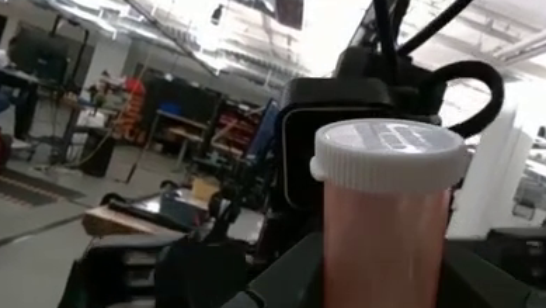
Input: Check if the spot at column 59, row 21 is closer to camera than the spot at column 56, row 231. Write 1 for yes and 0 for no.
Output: 0
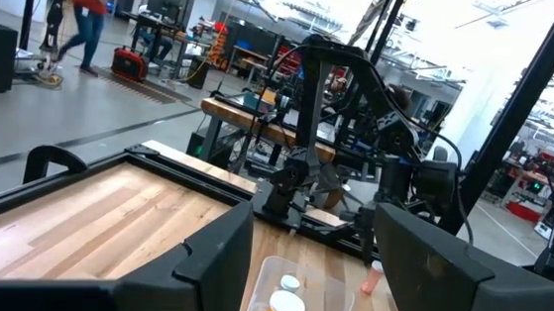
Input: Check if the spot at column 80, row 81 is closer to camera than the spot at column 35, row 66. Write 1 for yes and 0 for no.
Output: 0
